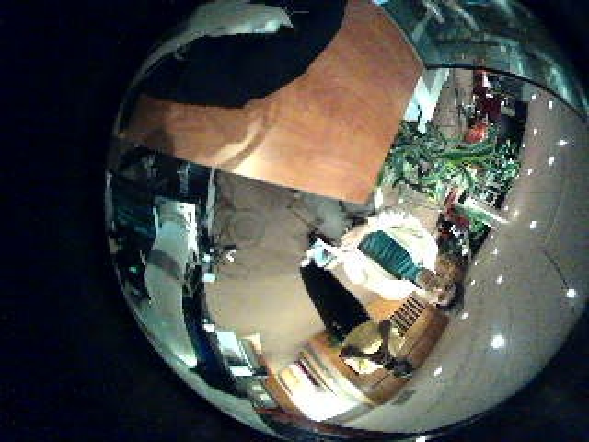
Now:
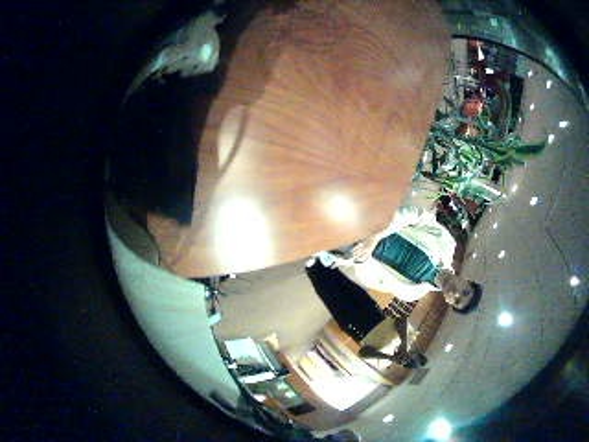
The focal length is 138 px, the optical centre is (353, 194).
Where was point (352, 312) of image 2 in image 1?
[338, 312]
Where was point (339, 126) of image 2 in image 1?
[332, 129]
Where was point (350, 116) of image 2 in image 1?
[337, 126]
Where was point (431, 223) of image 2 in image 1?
[416, 228]
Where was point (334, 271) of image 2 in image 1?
[326, 273]
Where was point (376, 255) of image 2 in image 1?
[362, 248]
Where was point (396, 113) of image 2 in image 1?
[363, 126]
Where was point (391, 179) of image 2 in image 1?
[361, 163]
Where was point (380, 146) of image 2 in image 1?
[352, 141]
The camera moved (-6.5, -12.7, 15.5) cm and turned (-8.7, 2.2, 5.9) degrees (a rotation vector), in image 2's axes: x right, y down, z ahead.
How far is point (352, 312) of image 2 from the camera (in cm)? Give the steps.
Same point in image 1: (338, 312)
Lens distortion: too large to triangulate
Depth by eye ≈ 88.2 cm
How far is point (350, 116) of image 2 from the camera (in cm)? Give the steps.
Same point in image 1: (337, 126)
Lens distortion: too large to triangulate
Depth by eye ≈ 12.0 cm
